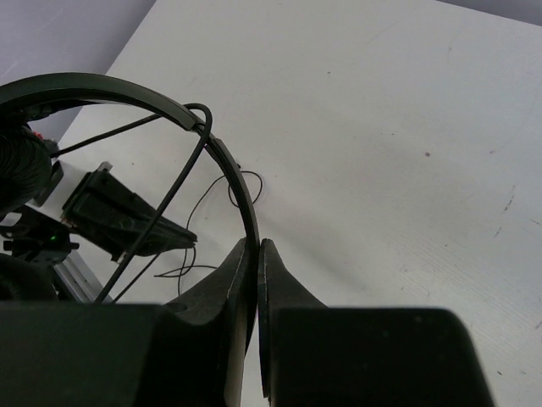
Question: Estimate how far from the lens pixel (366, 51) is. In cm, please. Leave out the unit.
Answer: 52

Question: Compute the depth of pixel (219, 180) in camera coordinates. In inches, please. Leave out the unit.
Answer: 22

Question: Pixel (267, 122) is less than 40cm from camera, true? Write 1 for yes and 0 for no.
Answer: 0

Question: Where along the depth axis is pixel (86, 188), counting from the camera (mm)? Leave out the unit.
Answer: 337

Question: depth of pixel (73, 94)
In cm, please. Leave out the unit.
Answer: 11

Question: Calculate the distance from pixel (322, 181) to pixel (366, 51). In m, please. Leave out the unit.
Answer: 0.22

